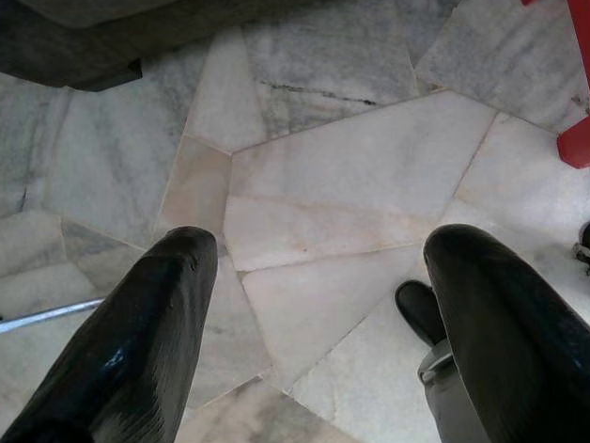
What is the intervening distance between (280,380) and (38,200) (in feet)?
2.161

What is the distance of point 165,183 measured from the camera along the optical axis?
77.1 cm

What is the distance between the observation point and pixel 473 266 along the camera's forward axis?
0.079m

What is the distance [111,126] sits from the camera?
0.804 meters

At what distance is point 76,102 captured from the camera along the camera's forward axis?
82.9cm

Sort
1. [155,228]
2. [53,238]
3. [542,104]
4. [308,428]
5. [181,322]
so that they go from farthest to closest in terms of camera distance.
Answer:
[53,238] > [155,228] > [308,428] > [542,104] > [181,322]

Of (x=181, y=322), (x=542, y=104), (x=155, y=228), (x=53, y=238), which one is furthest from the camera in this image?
(x=53, y=238)

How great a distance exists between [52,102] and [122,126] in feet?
0.652

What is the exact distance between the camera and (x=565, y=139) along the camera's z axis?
0.598 m

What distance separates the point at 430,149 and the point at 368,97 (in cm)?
14.4

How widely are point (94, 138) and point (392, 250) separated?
25.99 inches

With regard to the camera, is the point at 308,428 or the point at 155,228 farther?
the point at 155,228

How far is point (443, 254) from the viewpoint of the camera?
0.094 meters

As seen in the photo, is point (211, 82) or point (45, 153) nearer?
point (211, 82)

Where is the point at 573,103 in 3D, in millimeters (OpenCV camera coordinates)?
(457, -192, 615)

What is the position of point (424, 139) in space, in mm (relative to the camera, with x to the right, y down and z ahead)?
(226, -143, 661)

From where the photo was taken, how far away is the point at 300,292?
0.704 m

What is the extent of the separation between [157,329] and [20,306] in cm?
101.2

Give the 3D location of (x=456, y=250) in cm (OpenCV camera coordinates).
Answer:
(3.8, 0.7, 8.9)

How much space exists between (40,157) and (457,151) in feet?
2.859

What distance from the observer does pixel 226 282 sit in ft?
2.416

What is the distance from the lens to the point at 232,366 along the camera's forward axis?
2.398 ft

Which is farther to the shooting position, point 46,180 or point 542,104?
point 46,180
